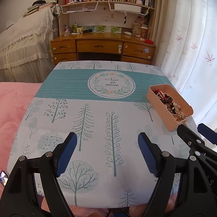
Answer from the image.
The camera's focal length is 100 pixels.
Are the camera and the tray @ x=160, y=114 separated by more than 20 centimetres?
yes
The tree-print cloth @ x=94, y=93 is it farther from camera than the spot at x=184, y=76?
no
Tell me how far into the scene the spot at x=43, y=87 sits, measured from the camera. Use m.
0.397 metres from the camera.
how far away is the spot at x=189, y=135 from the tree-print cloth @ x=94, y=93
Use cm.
Close to 33.9 centimetres.
